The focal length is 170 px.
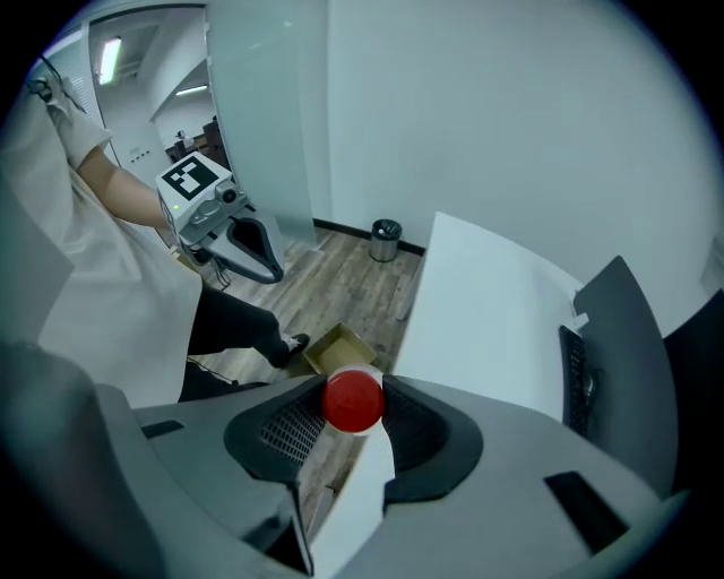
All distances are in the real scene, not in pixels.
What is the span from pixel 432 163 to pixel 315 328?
4.447 feet

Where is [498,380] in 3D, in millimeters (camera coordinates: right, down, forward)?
(274, 181, 261)

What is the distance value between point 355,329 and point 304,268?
69.3 cm

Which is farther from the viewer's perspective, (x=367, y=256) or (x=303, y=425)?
(x=367, y=256)

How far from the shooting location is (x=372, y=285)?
1332mm

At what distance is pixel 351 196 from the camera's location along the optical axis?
53.61 inches

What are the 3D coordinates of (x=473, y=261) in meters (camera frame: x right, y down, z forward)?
(0.336, -0.082, 0.450)

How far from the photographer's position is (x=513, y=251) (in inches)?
19.94

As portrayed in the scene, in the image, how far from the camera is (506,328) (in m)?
0.327

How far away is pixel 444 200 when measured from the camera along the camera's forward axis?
1093mm

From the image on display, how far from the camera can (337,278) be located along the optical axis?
4.449ft

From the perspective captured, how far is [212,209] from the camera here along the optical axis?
0.490 feet

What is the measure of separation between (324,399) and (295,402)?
0.079 feet

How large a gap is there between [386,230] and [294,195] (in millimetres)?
797

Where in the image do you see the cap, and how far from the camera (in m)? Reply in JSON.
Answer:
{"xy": [353, 402], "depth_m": 0.087}

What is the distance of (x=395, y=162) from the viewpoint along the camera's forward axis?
1021 mm

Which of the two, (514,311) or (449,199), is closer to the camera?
(514,311)

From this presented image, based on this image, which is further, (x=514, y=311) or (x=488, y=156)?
(x=488, y=156)
